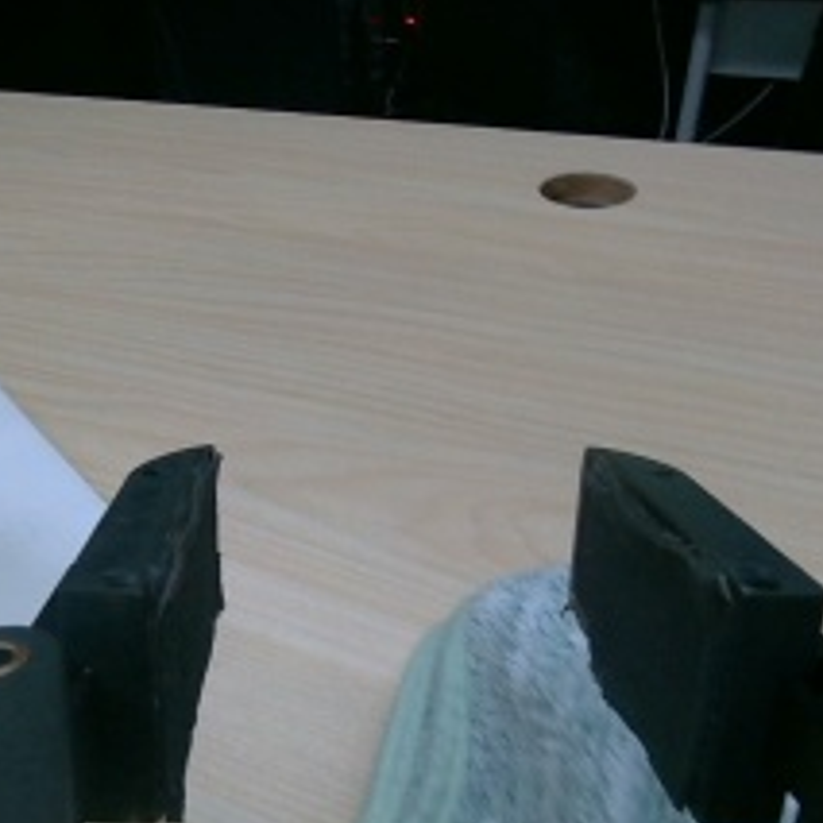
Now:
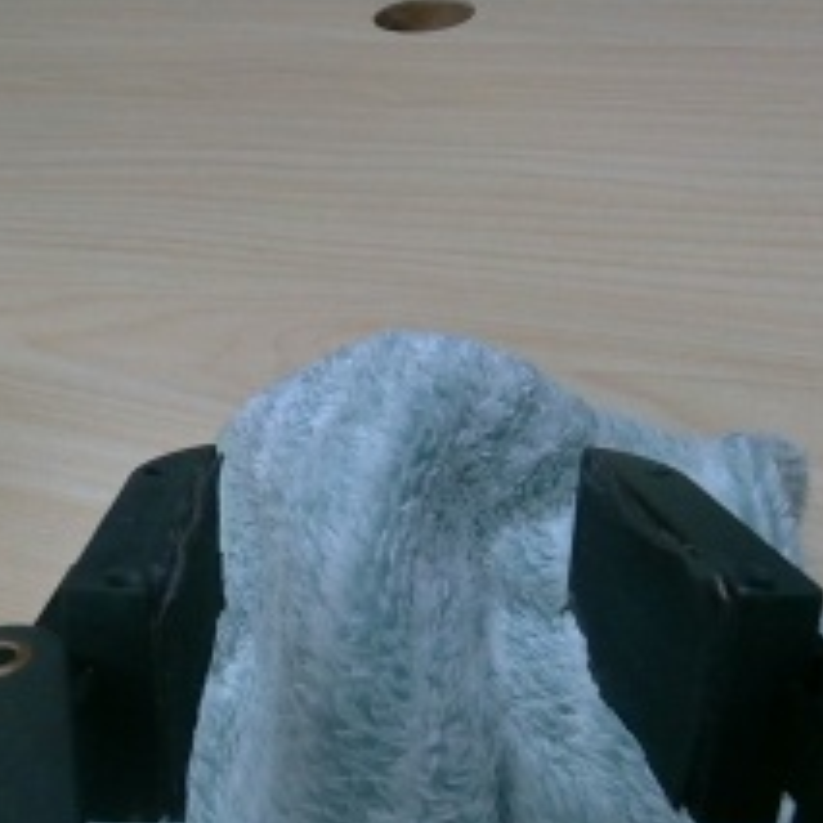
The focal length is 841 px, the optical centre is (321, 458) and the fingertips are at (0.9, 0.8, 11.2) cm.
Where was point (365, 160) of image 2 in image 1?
[543, 334]
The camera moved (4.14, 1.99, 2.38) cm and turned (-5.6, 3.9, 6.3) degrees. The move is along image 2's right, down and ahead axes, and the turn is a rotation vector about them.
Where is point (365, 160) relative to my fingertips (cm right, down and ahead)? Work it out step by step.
In image 1: (543, 334)
Lens distortion: small
Corrected for the turn = (543, 334) rotated by (5.6, -3.9, -6.3) degrees = (467, 230)
Disparity in x = 467 - 365 = 102 px
Pixels from centre = 467 - 321 = 146 px
Depth = (focal length × move right - pixels from centre × move ahead) / disparity = (841 × 4.14 - 146 × 2.38) / 102 = (3481.74 - 347.48) / 102 = 3134.26 / 102 = 30.7 cm
Right of the camera = (x - centre x) × depth / focal length = (365 - 321) × 30.7 / 841 = 1.6 cm
Down from the camera = (y - centre y) × depth / focal length = (160 - 458) × 30.7 / 841 = -10.9 cm
From the fingertips = (right, down, depth) - fingertips = (1.6, -10.9, 30.7) - (0.9, 0.8, 11.2) = (0.7, -11.7, 19.5) cm
Would the fingertips close on that exact spot? no
